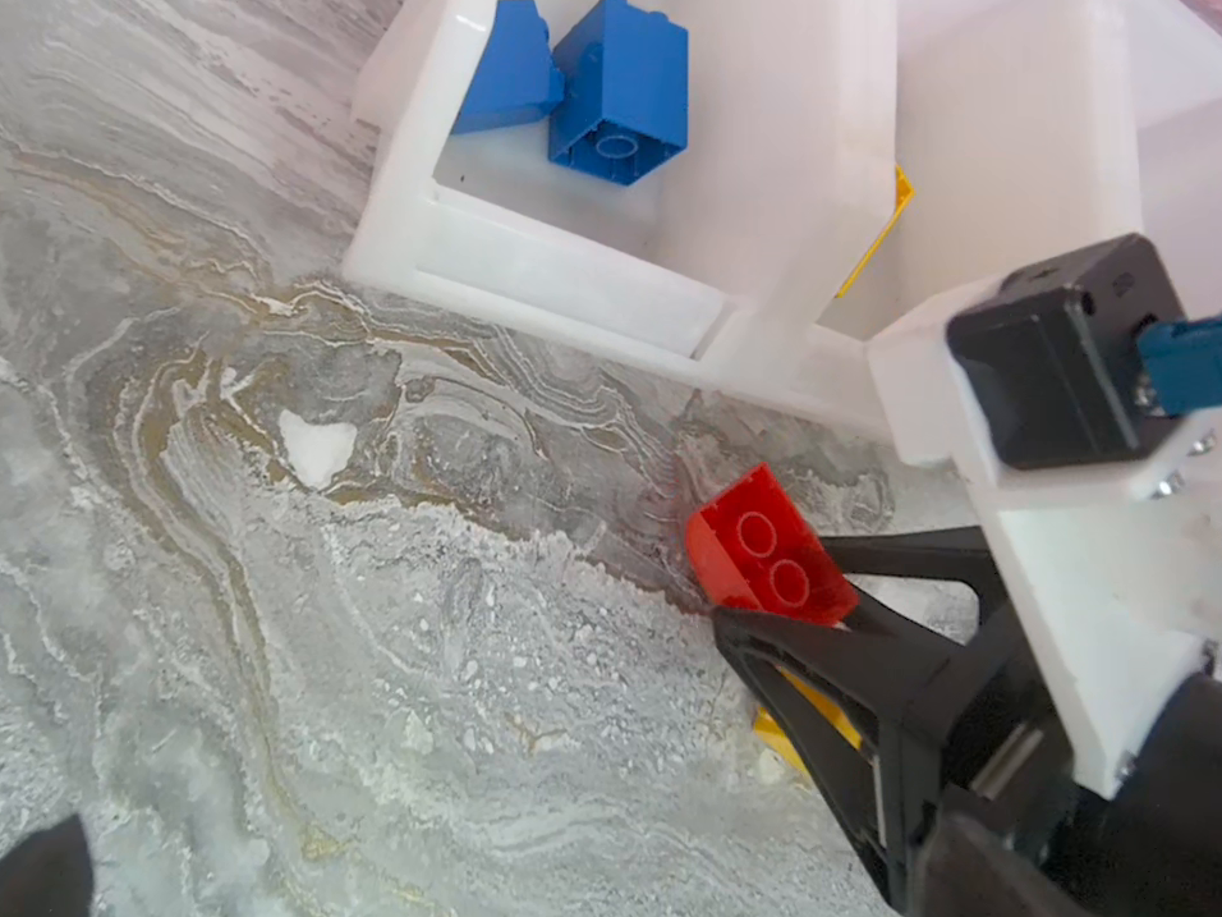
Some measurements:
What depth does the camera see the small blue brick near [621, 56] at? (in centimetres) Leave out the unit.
25.7

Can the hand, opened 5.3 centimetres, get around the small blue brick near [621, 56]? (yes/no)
Yes

